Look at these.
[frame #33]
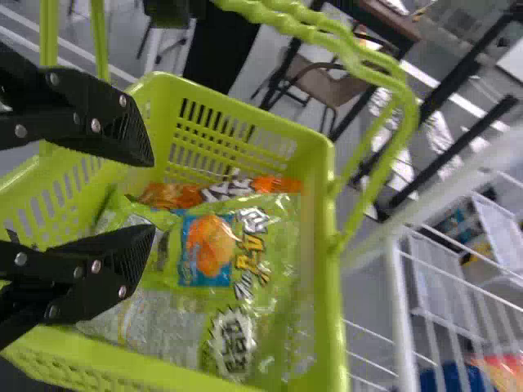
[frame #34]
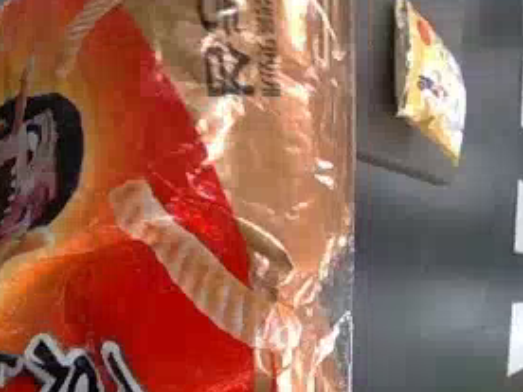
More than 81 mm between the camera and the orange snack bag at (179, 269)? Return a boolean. True
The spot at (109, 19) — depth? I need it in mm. ~152 mm
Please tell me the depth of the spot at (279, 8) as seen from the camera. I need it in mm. ~147 mm
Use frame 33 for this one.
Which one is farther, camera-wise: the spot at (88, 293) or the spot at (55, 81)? The spot at (88, 293)
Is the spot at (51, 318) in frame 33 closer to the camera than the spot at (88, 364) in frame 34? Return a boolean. True
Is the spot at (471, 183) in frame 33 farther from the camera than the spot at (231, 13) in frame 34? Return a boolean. True
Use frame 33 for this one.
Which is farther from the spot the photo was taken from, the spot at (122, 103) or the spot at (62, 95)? The spot at (122, 103)
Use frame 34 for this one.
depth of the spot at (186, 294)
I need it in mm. ~139 mm
